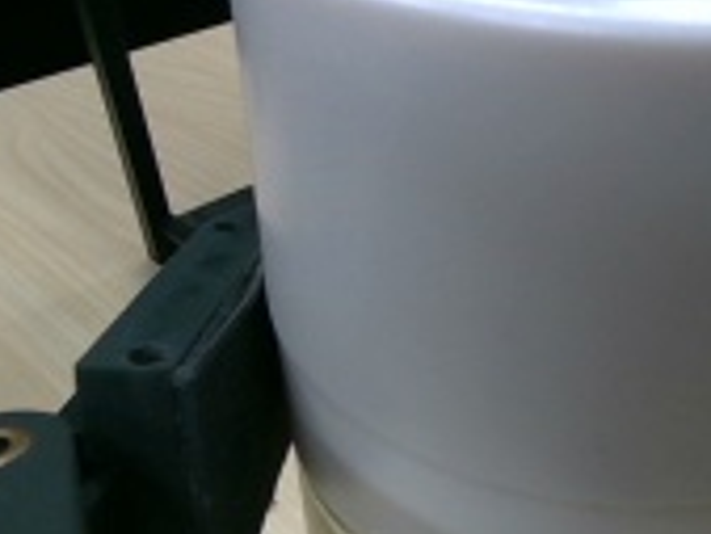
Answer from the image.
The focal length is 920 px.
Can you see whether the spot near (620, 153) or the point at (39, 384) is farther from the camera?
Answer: point at (39, 384)
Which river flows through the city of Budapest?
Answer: The Danube
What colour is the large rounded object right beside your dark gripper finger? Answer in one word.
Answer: White
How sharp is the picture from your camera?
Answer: The picture is rather blurry, with soft edges and little fine detail.
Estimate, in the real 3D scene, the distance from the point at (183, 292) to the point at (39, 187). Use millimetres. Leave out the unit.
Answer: 376
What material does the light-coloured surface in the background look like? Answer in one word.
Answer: Wood
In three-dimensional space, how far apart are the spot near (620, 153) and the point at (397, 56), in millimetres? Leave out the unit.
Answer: 12
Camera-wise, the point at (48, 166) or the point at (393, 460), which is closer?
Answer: point at (393, 460)
